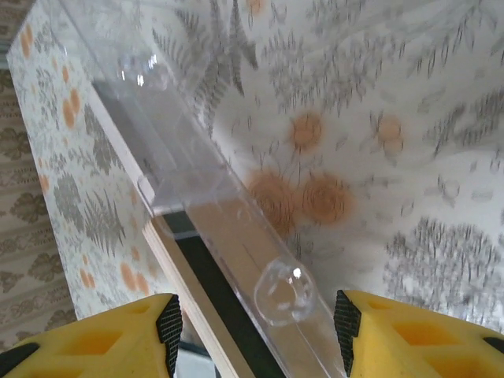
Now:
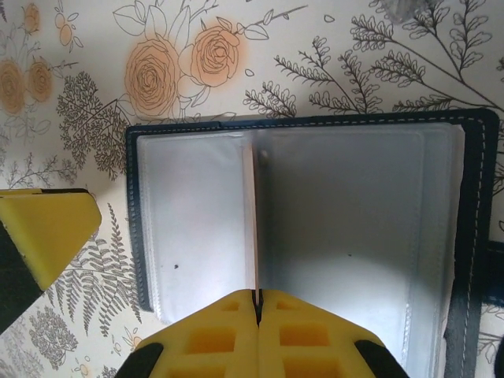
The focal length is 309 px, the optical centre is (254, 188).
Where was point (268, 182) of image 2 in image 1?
out of view
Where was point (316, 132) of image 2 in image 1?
out of view
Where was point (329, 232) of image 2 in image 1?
out of view
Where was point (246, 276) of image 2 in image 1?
out of view
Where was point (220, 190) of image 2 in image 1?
out of view
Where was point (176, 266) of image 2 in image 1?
out of view
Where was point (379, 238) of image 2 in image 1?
out of view
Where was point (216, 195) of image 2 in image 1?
out of view
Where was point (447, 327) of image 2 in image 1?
out of view
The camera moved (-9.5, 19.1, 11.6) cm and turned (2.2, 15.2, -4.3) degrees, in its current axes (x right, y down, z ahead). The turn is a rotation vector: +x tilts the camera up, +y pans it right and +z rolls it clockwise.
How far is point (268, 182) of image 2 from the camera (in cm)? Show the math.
Match in image 1: out of view, so can't triangulate
Estimated depth ≈ 13.2 cm
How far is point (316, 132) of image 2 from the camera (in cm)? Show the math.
Match in image 1: out of view, so can't triangulate
Estimated depth ≈ 12.1 cm
